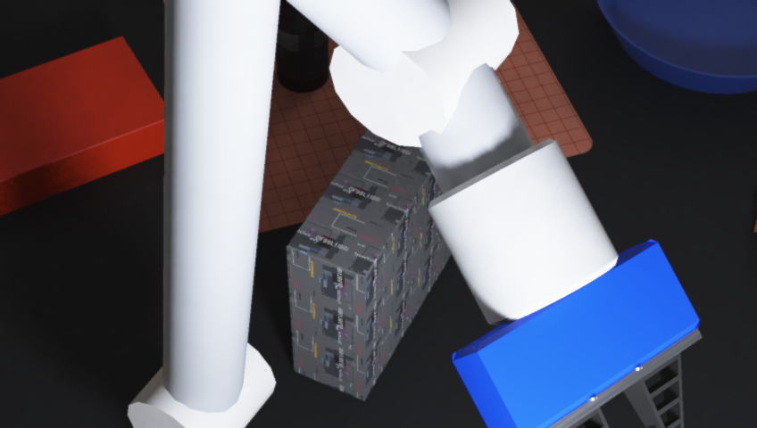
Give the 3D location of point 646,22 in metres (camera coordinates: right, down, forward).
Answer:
(0.260, -0.186, 1.435)

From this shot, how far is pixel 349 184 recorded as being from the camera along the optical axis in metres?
1.091

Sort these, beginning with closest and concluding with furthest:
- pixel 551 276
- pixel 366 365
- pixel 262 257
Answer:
1. pixel 551 276
2. pixel 366 365
3. pixel 262 257

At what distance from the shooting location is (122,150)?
51.03 inches

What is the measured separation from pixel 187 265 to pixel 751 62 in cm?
76.0

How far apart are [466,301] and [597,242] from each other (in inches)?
19.50

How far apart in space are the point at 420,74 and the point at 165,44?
12.3 centimetres

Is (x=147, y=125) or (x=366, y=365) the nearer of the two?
(x=366, y=365)

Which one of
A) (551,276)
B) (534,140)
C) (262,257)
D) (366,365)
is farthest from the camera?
(534,140)

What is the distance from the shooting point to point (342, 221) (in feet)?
3.504

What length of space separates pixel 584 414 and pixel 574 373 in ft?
0.068

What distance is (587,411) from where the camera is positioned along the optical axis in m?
0.735

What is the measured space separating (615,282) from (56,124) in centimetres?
67.5

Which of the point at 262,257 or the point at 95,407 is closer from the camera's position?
the point at 95,407

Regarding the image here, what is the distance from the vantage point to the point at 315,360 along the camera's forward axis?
1.150 meters

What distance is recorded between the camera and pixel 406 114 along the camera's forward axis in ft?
2.437

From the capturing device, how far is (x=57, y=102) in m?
1.308

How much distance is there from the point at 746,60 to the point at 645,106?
0.117 m

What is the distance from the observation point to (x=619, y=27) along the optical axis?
1.431m

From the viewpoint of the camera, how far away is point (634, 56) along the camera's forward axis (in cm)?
139.3

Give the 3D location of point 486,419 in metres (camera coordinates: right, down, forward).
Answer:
(0.054, 0.102, 0.729)

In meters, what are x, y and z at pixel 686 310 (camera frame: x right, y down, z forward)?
(0.162, 0.051, 0.779)

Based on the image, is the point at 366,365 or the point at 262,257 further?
the point at 262,257
